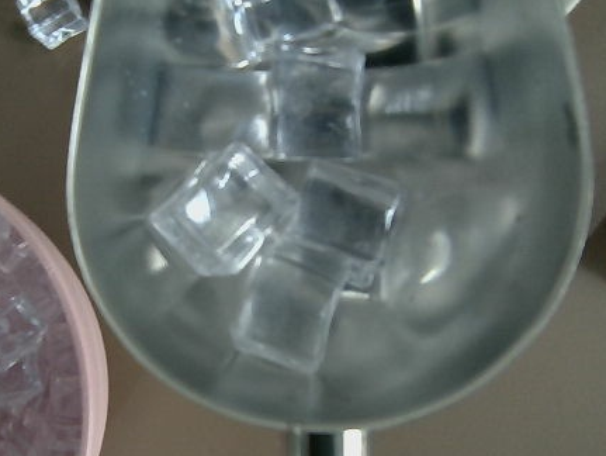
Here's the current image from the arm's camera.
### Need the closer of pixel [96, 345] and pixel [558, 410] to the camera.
pixel [96, 345]

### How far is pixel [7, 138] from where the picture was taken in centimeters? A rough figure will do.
32

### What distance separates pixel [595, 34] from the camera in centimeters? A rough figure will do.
32

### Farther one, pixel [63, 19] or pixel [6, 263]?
pixel [63, 19]

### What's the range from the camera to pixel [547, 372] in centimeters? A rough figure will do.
31

